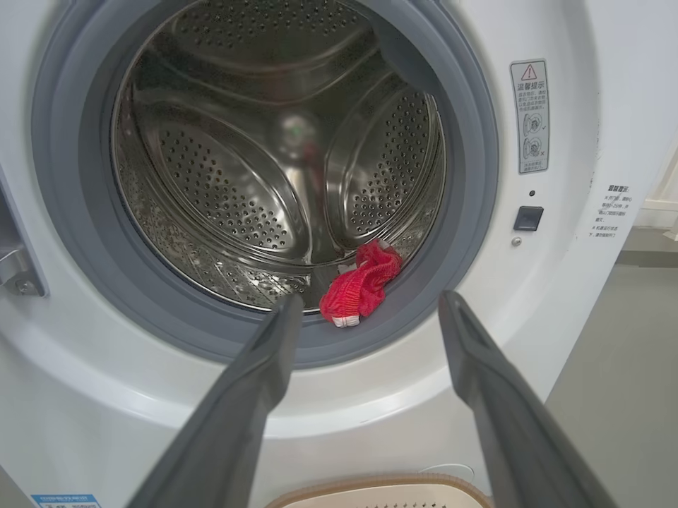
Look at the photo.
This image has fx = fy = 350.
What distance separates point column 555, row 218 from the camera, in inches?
11.5 in
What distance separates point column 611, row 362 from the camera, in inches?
31.9 in
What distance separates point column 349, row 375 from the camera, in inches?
14.2 in
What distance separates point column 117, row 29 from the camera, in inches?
8.5 in
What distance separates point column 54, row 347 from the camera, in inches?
12.2 in
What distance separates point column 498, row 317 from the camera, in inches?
13.3 in
